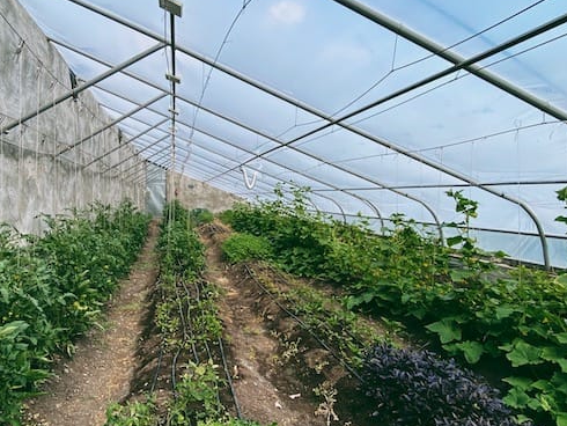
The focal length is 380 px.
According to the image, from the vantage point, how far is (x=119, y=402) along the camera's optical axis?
317cm

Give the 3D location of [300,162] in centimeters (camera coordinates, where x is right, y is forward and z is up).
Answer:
(37, 1015, 135)

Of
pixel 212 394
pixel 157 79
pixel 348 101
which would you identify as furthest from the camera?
pixel 157 79

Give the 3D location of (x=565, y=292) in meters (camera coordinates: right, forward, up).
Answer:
(2.21, 3.31, -0.63)

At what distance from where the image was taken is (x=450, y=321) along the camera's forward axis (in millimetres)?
3838

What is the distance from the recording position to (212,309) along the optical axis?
4731mm

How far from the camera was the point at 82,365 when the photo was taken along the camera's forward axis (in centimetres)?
370

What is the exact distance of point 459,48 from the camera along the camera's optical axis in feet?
12.7

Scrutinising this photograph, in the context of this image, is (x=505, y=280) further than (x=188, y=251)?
No

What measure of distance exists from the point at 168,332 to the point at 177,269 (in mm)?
2887

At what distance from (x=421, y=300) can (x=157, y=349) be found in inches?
115

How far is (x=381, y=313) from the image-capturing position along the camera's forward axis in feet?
15.6

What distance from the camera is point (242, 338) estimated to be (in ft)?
14.8

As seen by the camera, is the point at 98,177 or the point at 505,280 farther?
the point at 98,177

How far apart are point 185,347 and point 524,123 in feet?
15.8

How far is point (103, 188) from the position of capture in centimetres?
1015

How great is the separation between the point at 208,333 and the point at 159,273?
3.87m

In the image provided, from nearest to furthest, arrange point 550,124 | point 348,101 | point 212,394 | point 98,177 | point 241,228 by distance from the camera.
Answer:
point 212,394 → point 550,124 → point 348,101 → point 98,177 → point 241,228

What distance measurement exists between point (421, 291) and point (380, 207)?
21.8ft

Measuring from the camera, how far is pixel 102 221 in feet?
22.3

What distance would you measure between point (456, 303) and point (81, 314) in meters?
3.85

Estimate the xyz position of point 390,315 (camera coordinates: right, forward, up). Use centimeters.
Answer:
(122, 465, -121)

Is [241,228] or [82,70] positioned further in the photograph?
[241,228]
